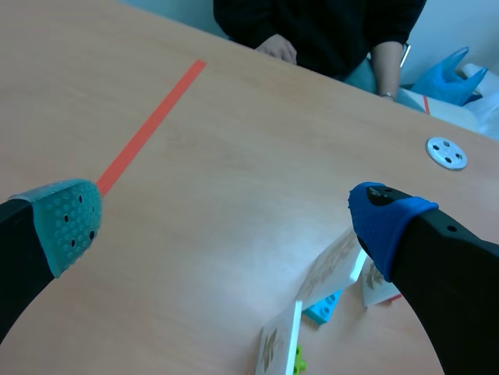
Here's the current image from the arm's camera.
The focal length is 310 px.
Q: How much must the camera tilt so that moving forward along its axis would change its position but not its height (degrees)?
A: 54
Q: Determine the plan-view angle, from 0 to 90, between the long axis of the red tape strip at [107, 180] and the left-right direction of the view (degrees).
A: 71
